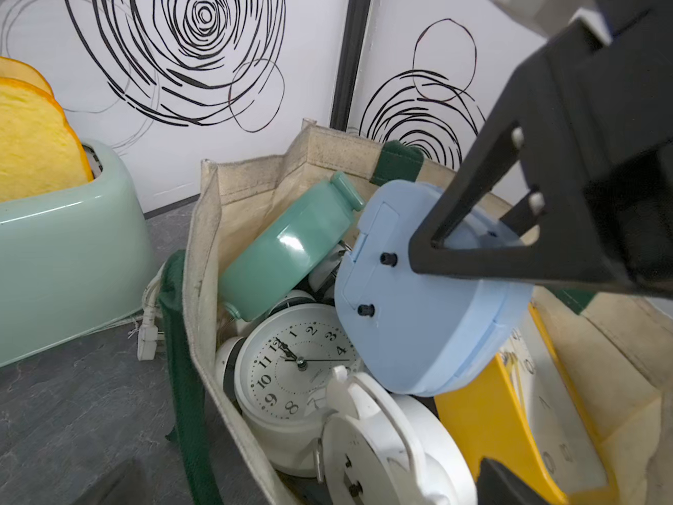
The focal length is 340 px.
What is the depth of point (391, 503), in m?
0.150
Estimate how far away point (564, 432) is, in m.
0.203
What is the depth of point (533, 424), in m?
0.198
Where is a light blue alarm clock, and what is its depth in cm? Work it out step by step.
Position in the image: (425, 317)
Endpoints: (359, 232), (486, 365)
Size in pixels = √((486 - 359)² + (365 - 232)²) = 184 px
Actual size ≈ 9.0 cm
Depth = focal length · actual size / size in pixels = 340 · 9.0 / 184 = 16.6 cm
